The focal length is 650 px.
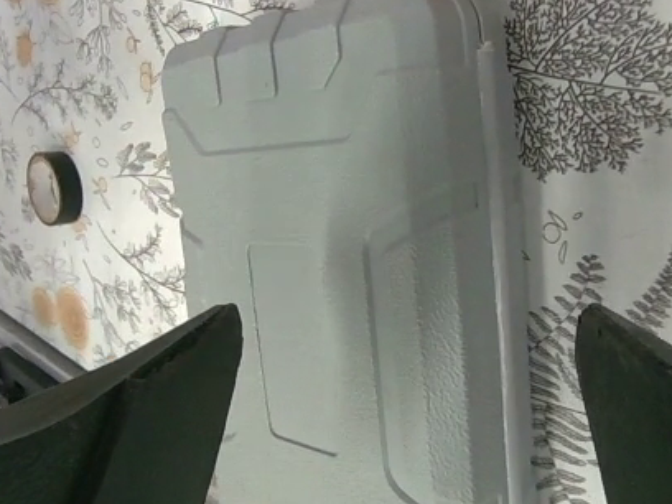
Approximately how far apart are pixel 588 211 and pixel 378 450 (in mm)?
90

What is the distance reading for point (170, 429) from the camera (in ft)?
0.367

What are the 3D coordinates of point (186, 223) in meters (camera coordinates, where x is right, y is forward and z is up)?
(-0.050, 0.225, 0.010)

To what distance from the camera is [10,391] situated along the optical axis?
481 mm

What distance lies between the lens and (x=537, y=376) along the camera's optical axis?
196 mm

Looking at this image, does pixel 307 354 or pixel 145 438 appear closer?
pixel 145 438

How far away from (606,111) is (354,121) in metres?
0.068

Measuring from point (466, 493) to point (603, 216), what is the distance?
8.3cm

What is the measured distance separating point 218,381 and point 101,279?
26.6cm

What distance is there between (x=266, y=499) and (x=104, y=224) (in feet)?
0.665

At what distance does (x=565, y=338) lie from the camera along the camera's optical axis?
187mm

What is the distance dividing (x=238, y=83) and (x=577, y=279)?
0.115 metres

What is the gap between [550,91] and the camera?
17.6 centimetres

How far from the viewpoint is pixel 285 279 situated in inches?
7.72

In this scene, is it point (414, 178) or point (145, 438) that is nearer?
point (145, 438)

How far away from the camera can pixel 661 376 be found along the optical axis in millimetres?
95

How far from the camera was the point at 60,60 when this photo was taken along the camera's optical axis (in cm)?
36.8

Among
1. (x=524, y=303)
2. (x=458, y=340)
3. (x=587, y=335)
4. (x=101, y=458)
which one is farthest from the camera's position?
(x=524, y=303)

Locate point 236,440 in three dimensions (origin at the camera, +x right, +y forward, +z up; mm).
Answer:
(-34, 229, -65)

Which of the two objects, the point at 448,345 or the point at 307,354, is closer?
the point at 448,345

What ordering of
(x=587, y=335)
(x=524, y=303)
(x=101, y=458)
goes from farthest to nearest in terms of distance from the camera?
(x=524, y=303) > (x=587, y=335) > (x=101, y=458)

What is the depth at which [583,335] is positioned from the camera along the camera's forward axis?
5.46 inches

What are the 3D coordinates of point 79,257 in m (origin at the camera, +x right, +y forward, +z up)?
(-0.149, 0.395, -0.003)
